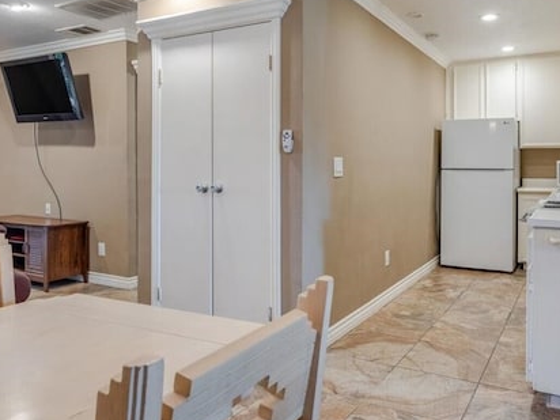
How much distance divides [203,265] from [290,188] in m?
0.86

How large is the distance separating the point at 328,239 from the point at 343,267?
302 mm

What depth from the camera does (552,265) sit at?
2116mm

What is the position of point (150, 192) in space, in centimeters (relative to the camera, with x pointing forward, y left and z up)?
(349, 92, 13)

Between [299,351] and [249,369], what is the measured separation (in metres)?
0.15

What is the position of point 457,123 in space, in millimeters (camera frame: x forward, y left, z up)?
(5046, -1973, 966)

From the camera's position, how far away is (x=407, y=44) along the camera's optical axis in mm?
4281

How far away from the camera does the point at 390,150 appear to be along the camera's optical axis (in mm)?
4013

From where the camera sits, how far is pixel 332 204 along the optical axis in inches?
123

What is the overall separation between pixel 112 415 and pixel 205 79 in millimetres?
2877

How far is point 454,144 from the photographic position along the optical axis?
506cm

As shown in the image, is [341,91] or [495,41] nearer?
[341,91]

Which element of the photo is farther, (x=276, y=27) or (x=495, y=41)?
(x=495, y=41)

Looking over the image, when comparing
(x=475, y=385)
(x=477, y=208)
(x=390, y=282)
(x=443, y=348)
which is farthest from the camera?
(x=477, y=208)

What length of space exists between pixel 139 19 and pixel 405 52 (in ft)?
7.65

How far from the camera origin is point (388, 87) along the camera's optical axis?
3900 millimetres

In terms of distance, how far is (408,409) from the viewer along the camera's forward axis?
7.47ft

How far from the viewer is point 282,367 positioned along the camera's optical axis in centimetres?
71

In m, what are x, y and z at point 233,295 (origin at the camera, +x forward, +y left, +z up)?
(3.09, 0.29, -0.54)

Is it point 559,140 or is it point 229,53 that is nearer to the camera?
point 229,53

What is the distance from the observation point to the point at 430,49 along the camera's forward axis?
15.9ft

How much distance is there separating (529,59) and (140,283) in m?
4.76

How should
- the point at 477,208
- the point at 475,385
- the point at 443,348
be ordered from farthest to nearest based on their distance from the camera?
the point at 477,208 > the point at 443,348 > the point at 475,385
